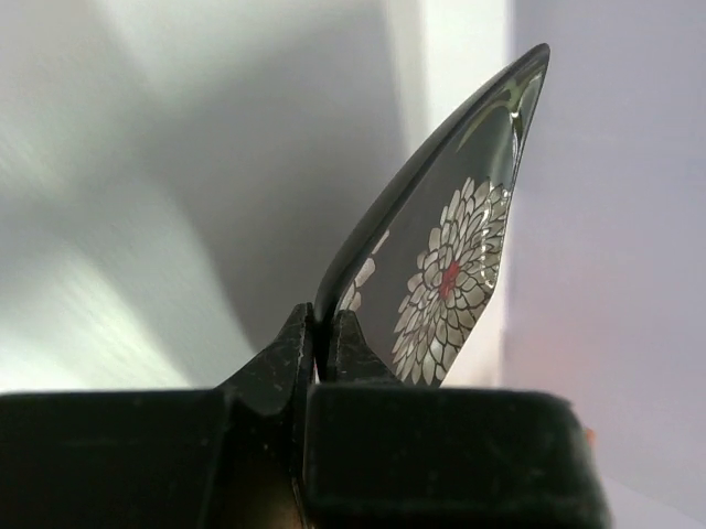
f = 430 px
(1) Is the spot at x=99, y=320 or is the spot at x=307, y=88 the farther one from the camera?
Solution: spot at x=307, y=88
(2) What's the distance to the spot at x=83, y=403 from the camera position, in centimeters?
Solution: 3.4
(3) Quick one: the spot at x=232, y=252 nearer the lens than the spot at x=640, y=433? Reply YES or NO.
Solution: YES.
